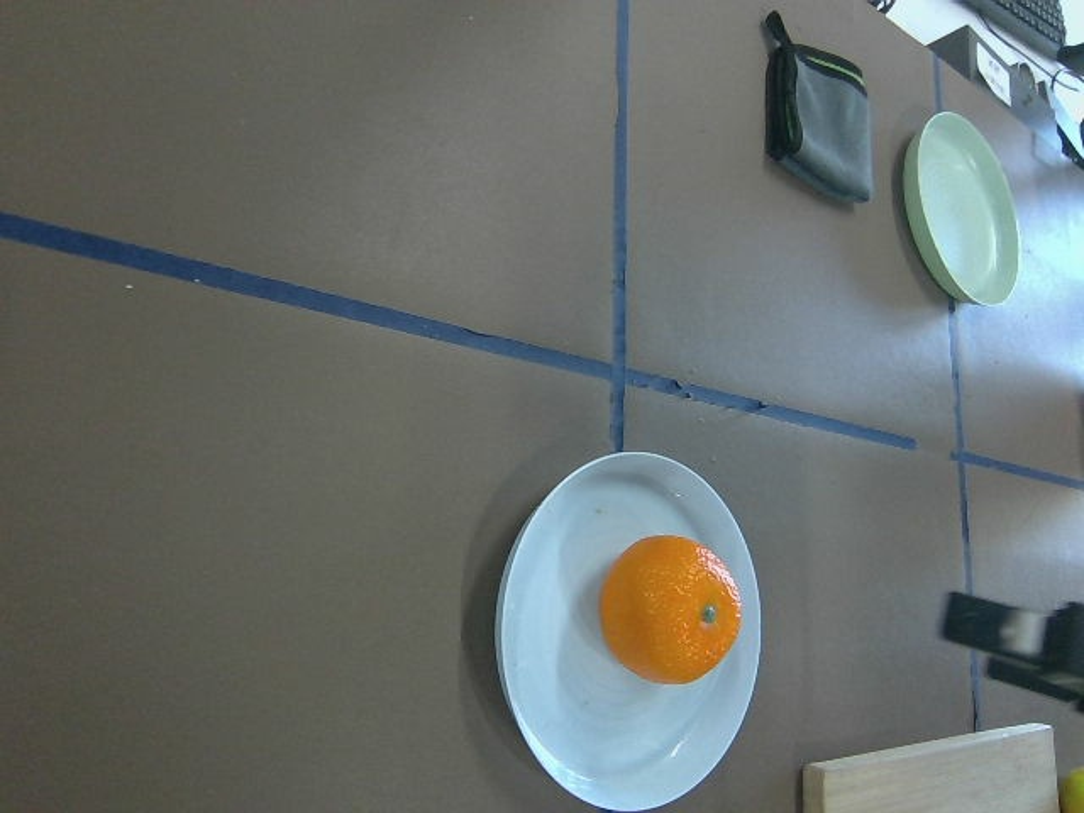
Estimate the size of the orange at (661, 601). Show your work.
True size ~ 7.3 cm
Endpoints: (618, 558), (720, 660)
Apparent size = sqrt((720 - 618)**2 + (660 - 558)**2) = 144 px
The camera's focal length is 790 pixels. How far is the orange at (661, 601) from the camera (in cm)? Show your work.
Depth = focal length * true size / apparent size = 790 * 7.3 / 144 = 40.0 cm
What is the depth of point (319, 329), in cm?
36.3
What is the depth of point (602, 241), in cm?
47.6
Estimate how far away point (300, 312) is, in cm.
35.8
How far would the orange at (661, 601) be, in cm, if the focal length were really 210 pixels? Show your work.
Depth = focal length * true size / apparent size = 210 * 7.3 / 144 = 10.6 cm
